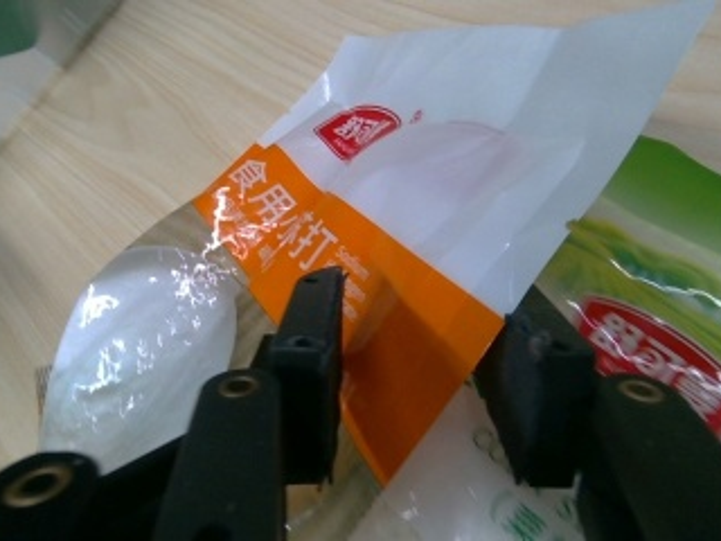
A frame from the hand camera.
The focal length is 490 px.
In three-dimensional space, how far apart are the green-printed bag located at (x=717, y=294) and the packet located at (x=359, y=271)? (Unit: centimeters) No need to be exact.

Around 9 centimeters

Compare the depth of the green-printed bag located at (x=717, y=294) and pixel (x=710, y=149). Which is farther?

Pixel (x=710, y=149)

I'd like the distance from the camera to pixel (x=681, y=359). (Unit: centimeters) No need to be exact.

Around 11 centimeters

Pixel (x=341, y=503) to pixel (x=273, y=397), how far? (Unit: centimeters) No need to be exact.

Around 4 centimeters

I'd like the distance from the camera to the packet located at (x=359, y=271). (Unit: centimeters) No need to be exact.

Around 11 centimeters

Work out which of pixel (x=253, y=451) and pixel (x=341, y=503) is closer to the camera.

Pixel (x=253, y=451)

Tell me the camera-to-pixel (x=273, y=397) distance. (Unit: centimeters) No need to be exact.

Around 7 centimeters

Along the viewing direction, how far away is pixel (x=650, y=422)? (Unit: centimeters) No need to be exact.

Around 6 centimeters

